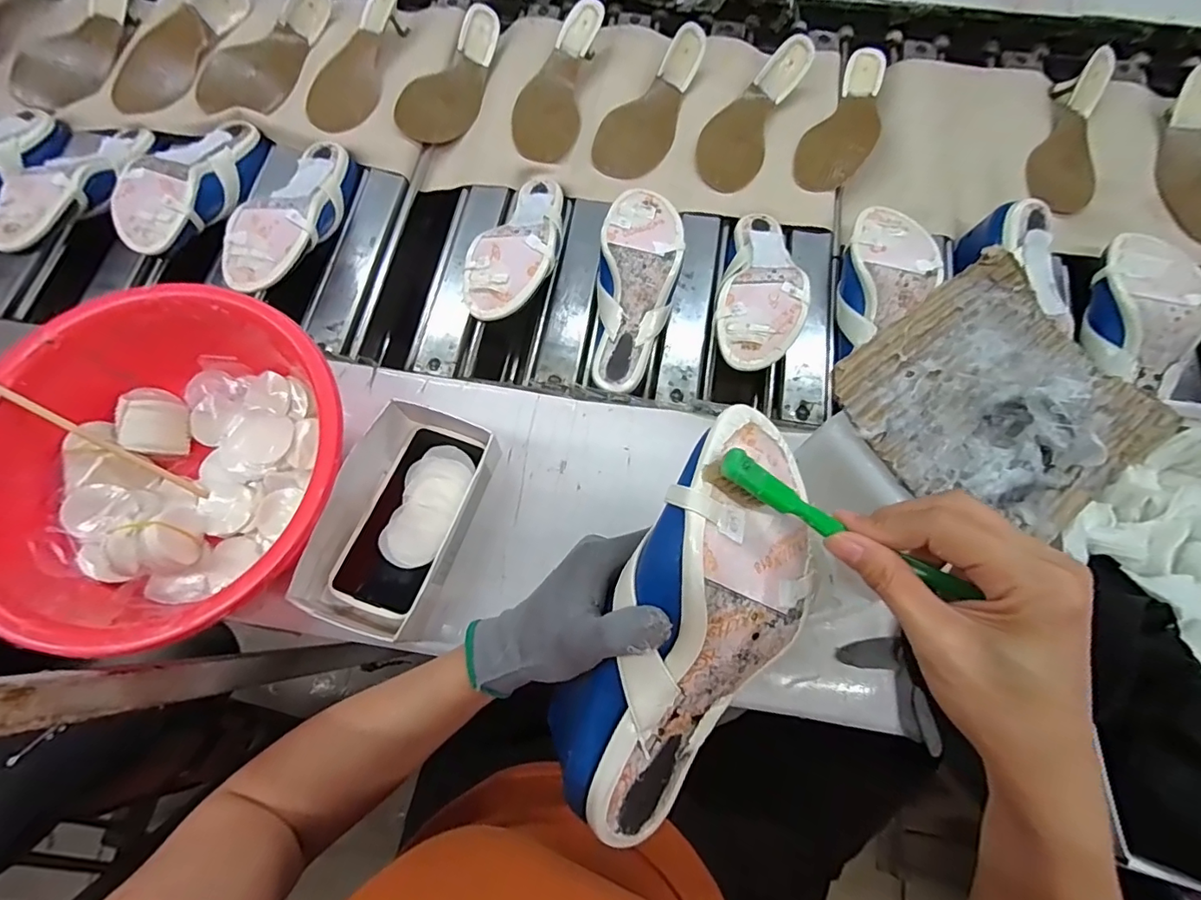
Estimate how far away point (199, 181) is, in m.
0.58
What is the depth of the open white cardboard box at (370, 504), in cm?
45.7
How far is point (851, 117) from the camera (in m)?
0.66
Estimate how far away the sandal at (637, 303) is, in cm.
56.0
